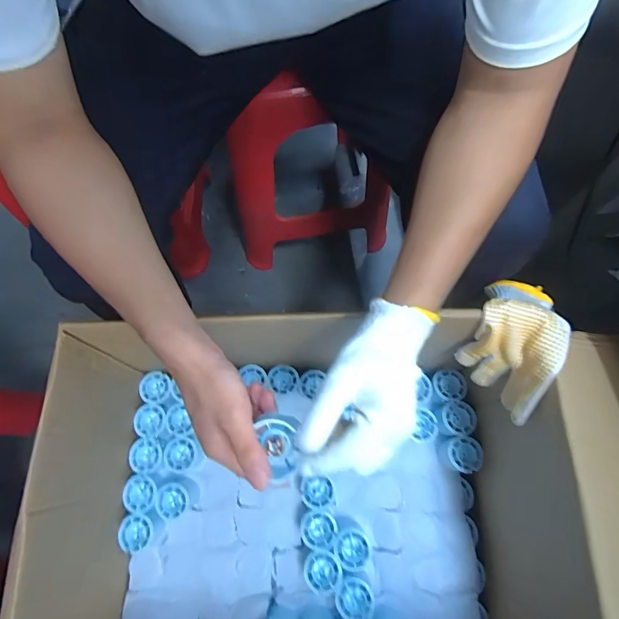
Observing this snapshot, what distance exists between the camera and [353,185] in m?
1.054

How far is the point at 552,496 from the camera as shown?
16.61 inches

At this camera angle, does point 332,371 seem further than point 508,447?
No

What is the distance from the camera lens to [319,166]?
1100 mm

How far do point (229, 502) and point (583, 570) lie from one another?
48.3 centimetres

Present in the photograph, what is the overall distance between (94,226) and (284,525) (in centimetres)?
54.7

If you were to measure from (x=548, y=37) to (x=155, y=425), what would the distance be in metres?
0.679

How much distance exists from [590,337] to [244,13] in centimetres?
48.3

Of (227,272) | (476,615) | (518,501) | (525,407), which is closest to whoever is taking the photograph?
(525,407)

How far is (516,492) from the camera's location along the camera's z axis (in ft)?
1.649

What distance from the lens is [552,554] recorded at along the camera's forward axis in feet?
1.357

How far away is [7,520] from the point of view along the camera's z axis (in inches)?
32.12

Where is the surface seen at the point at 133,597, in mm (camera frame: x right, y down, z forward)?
(-280, 459, 569)

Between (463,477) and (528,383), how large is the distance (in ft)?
0.956

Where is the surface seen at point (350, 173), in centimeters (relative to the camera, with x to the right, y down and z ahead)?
(11.6, -38.9, 110.2)

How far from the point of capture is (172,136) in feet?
1.414

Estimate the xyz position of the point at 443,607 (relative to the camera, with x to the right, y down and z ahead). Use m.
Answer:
(0.208, 0.465, 0.573)

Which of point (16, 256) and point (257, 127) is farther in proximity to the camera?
point (16, 256)

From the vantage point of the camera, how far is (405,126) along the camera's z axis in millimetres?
419

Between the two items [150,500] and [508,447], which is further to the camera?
[150,500]

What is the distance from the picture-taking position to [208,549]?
1.969 feet

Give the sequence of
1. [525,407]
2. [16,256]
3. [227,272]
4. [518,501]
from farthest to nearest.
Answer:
[16,256] > [227,272] > [518,501] > [525,407]

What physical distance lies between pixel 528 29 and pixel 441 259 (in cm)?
16.6
